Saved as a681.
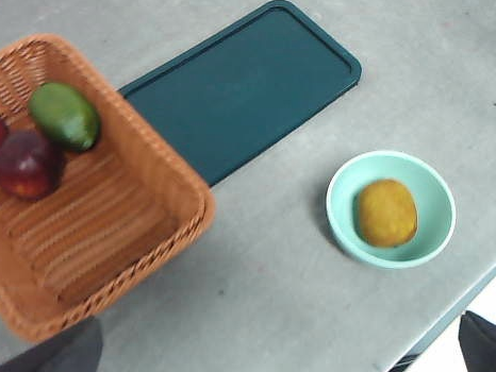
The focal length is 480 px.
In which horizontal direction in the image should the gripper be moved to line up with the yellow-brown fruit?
right
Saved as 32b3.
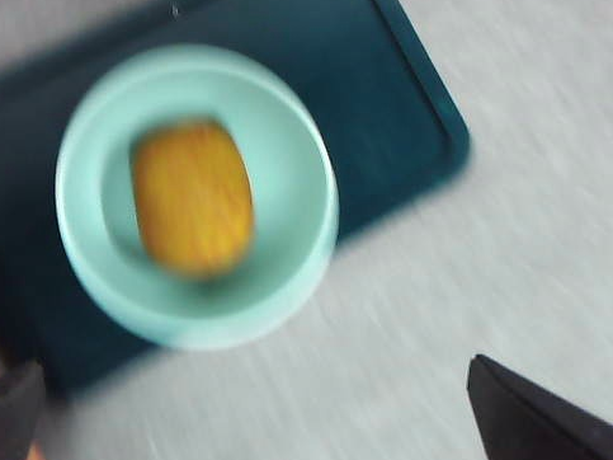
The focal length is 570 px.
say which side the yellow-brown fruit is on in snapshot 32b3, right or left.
left
